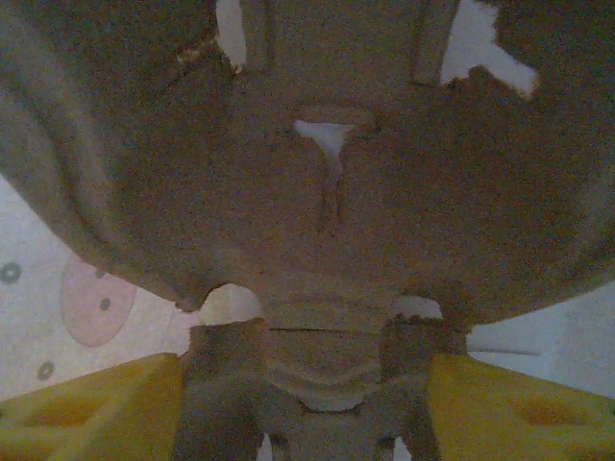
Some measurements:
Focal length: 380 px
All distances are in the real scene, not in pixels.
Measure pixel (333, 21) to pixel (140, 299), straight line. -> 4.3 inches
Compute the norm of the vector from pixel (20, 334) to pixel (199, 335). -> 4.1 inches
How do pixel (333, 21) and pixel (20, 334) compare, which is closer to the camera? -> Pixel (333, 21)
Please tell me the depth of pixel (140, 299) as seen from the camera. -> 5.2 inches
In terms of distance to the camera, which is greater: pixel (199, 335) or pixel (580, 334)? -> Pixel (580, 334)
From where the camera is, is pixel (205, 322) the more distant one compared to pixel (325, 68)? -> Yes
